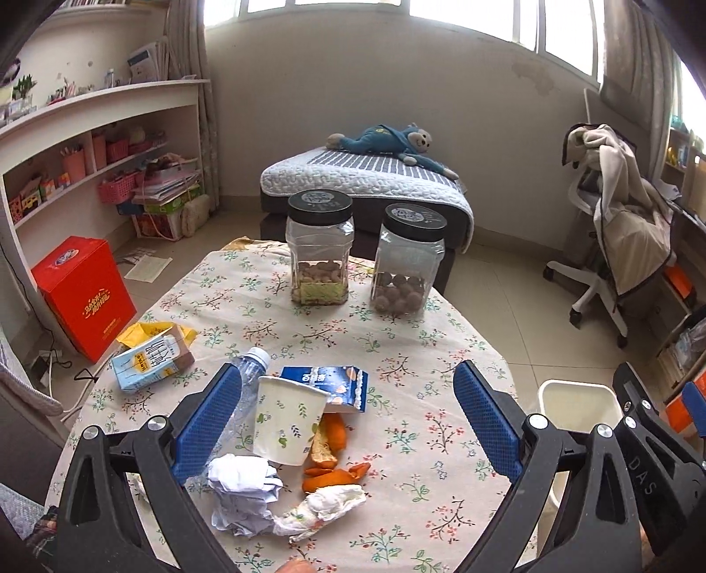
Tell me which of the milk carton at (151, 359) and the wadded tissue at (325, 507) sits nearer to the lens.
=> wadded tissue
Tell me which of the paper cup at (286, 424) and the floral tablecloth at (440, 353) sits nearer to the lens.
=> paper cup
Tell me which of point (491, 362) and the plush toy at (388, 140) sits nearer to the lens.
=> point (491, 362)
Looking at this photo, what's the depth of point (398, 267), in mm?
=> 377
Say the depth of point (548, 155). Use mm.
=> 904
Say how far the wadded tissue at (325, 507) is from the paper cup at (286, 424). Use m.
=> 0.087
